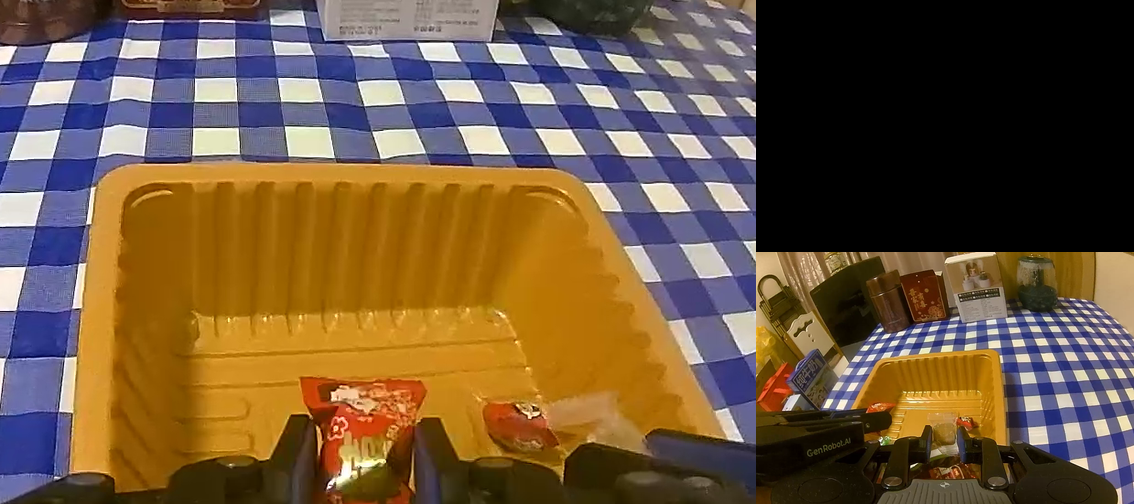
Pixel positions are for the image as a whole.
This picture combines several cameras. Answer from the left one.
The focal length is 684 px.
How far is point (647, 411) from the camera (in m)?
0.24
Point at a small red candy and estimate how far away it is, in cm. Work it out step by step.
Pixel: (520, 419)
Opposite edges: (486, 429), (549, 429)
Apparent span = 549 - 486 = 63 px
Real span ≈ 2.5 cm
Distance = focal length × real span / apparent span = 684 × 2.5 / 63 = 27.1 cm
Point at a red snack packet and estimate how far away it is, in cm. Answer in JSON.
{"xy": [364, 436], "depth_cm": 15.0}
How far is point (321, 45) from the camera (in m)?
0.48
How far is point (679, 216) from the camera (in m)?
0.39
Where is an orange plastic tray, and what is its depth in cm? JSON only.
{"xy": [351, 235], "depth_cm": 28.9}
